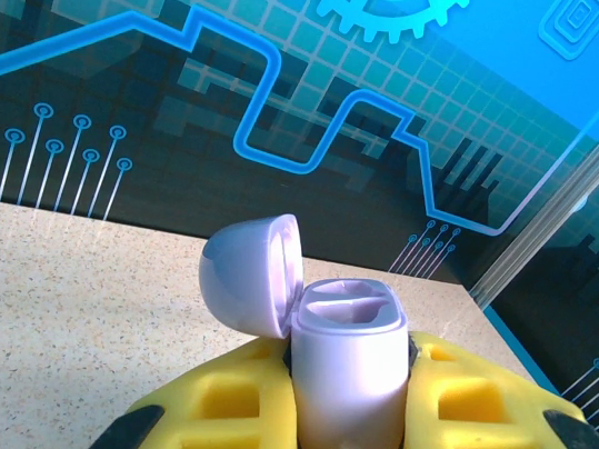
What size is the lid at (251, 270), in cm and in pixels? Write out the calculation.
Real span ≈ 2.0 cm
Edge pixels: (251, 221), (251, 333)
Span in the image = 333 - 221 = 112 px
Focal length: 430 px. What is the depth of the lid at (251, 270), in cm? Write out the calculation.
Distance from the camera = focal length * real span / span in the image = 430 * 2.0 / 112 = 7.7 cm
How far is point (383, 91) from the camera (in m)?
0.606
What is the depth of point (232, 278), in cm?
7.3
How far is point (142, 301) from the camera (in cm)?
48.4
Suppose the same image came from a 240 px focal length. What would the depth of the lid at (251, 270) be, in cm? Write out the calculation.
Distance from the camera = focal length * real span / span in the image = 240 * 2.0 / 112 = 4.3 cm
